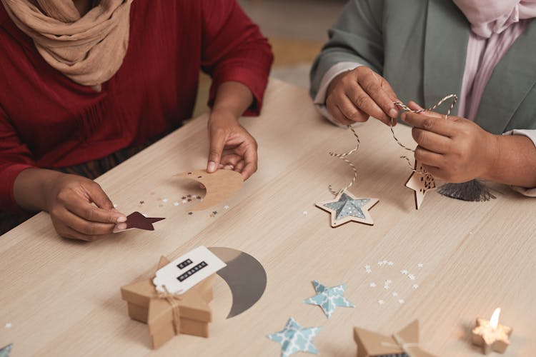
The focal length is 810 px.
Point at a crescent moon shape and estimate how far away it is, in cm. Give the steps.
Location: (241, 278)
Opposite edges: (231, 248), (251, 306)
Apparent size = sqrt((251 - 231)**2 + (306 - 248)**2) = 61 px
True size ~ 7.9 cm
Depth = focal length * true size / apparent size = 810 * 7.9 / 61 = 104.9 cm
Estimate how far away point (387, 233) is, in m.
1.10
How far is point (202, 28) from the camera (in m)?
1.44
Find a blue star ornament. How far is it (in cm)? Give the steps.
Location: (349, 208)
Opposite edges: (316, 206), (376, 203)
Apparent size = sqrt((376 - 316)**2 + (206 - 203)**2) = 60 px
True size ~ 8.4 cm
Depth = focal length * true size / apparent size = 810 * 8.4 / 60 = 113.4 cm
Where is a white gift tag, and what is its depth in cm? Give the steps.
Location: (187, 270)
Opposite edges: (155, 285), (217, 257)
Apparent size = sqrt((217 - 155)**2 + (285 - 257)**2) = 68 px
True size ~ 8.3 cm
Depth = focal length * true size / apparent size = 810 * 8.3 / 68 = 98.9 cm
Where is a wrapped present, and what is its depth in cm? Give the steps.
Location: (170, 308)
Opposite edges: (123, 299), (211, 314)
Apparent size = sqrt((211 - 123)**2 + (314 - 299)**2) = 89 px
True size ~ 10.4 cm
Depth = focal length * true size / apparent size = 810 * 10.4 / 89 = 94.7 cm
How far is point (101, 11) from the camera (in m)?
1.26
